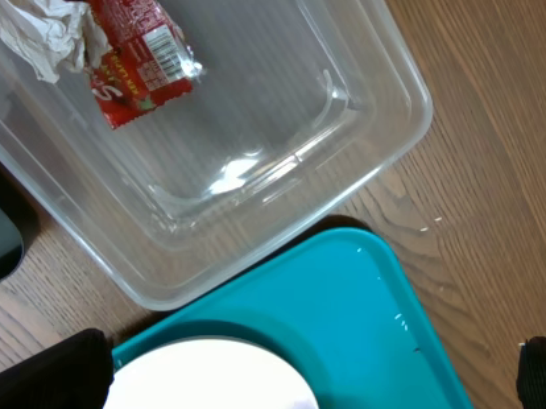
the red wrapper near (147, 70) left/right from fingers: Left 4.1 in
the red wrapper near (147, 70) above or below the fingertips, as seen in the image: Above
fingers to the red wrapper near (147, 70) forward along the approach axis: 7.8 in
